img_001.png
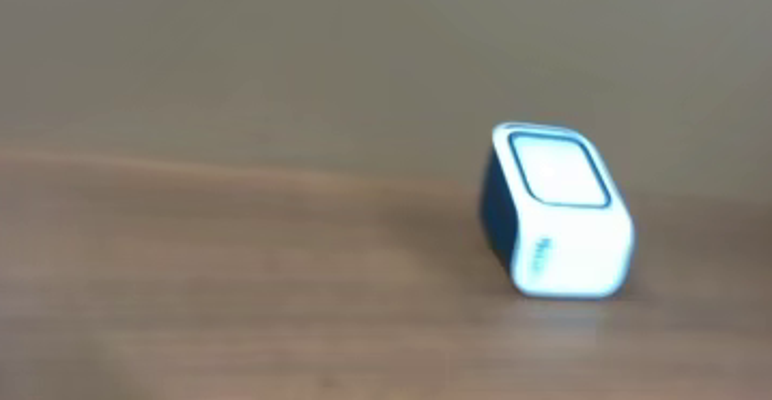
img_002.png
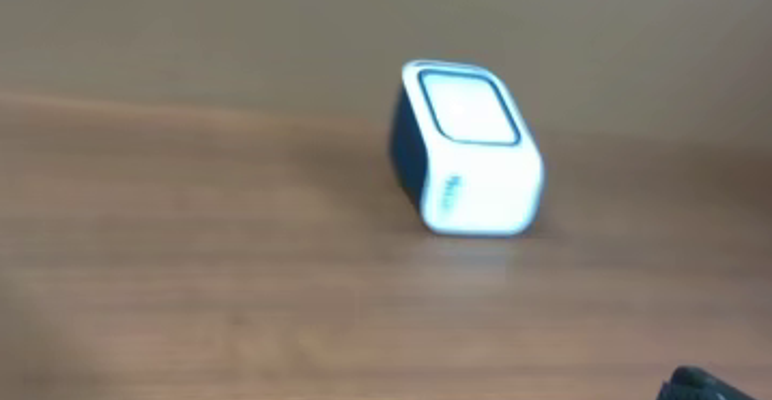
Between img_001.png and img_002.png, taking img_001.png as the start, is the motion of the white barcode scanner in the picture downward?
No
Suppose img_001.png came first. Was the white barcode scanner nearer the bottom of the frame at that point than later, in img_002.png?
Yes
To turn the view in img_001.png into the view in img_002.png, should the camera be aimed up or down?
Down
